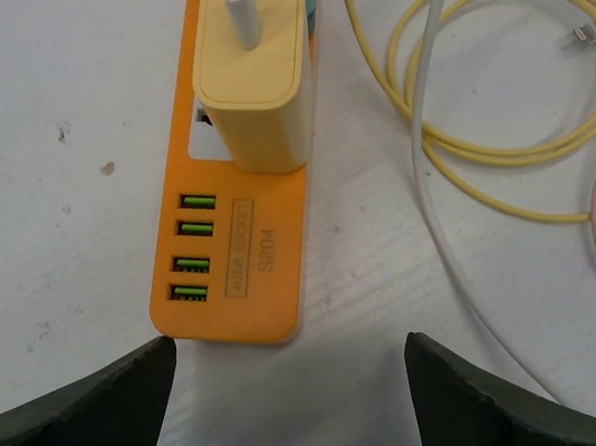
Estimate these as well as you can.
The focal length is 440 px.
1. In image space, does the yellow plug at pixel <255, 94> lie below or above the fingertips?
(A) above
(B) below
A
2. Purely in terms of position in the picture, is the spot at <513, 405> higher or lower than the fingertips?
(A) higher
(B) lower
B
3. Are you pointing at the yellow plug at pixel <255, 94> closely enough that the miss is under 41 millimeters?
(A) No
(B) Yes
A
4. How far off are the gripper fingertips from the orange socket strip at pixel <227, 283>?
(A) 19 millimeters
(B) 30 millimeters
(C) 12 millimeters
B
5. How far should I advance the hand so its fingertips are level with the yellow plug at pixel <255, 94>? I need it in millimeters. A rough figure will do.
25 millimeters.
